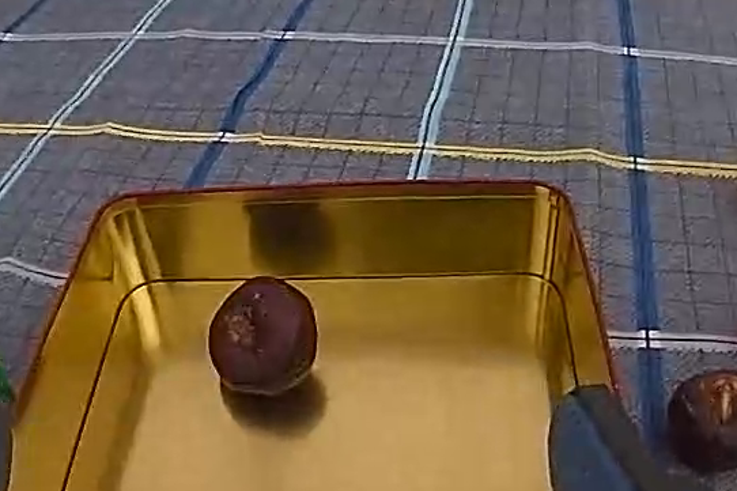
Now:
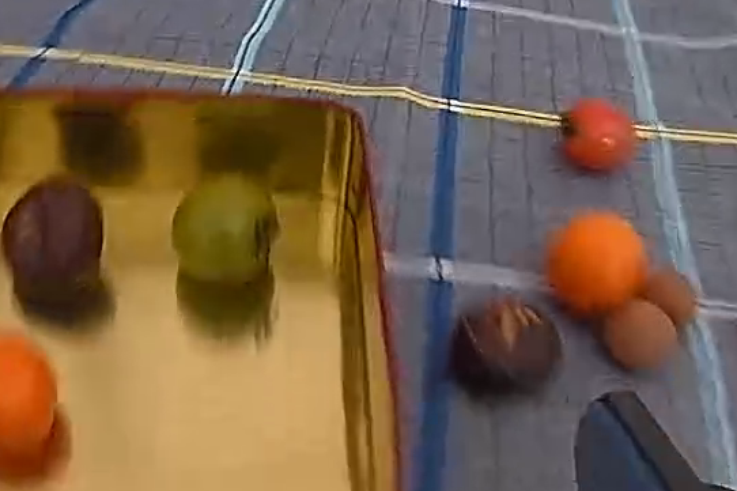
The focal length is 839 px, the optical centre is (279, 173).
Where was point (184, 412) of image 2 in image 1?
out of view
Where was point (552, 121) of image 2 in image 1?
out of view
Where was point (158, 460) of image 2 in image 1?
out of view
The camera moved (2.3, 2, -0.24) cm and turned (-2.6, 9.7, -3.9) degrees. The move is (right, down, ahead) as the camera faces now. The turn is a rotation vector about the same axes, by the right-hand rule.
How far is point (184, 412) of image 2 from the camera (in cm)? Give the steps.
Same point in image 1: out of view, so can't triangulate
Depth by eye: about 25.9 cm
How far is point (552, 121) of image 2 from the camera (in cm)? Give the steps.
Same point in image 1: out of view, so can't triangulate
Depth by eye: about 39.0 cm
